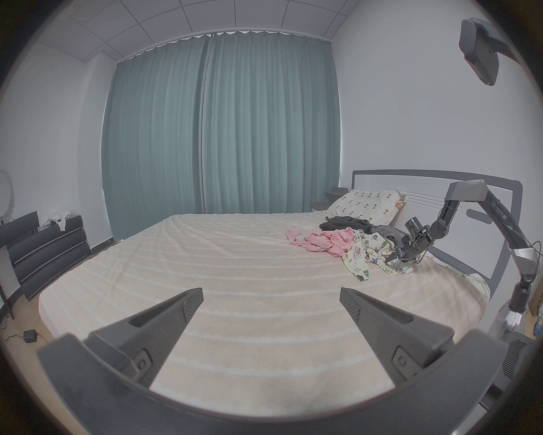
The picture puts the surface at (307, 102) at a depth of 1.5m.
Given the surface at (231, 277) and the surface at (167, 203), the farther one from the lens is the surface at (167, 203).
The depth at the surface at (178, 168) is 1.5m.
